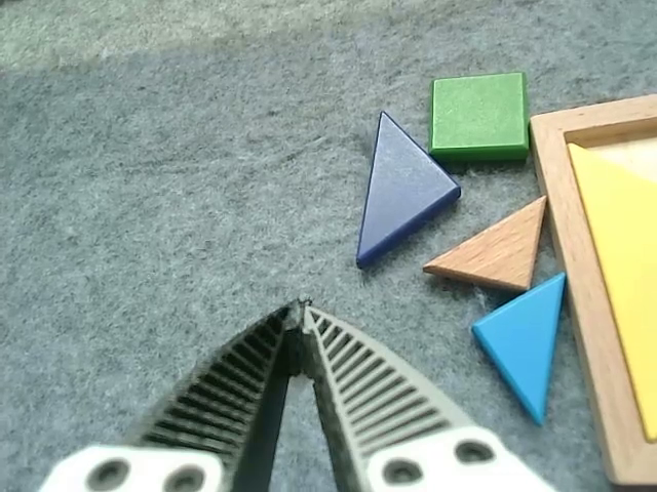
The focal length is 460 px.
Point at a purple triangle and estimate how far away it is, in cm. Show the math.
Pixel: (402, 191)
Edges: (369, 189), (452, 203)
Span in pixels = √((452 - 369)² + (203 - 189)²) = 84 px
Physical span ≈ 3.0 cm
Distance = focal length × physical span / span in pixels = 460 × 3.0 / 84 = 16.4 cm
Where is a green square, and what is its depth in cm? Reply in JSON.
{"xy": [479, 115], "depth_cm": 17.1}
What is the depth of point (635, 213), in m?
0.14
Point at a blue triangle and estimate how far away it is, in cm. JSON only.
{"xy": [524, 339], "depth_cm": 14.1}
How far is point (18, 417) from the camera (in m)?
0.19
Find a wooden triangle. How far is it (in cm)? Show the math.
Pixel: (498, 253)
Edges: (483, 231), (517, 290)
Span in pixels = √((517 - 483)² + (290 - 231)²) = 68 px
Physical span ≈ 2.2 cm
Distance = focal length × physical span / span in pixels = 460 × 2.2 / 68 = 14.9 cm
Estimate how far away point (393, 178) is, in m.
0.17
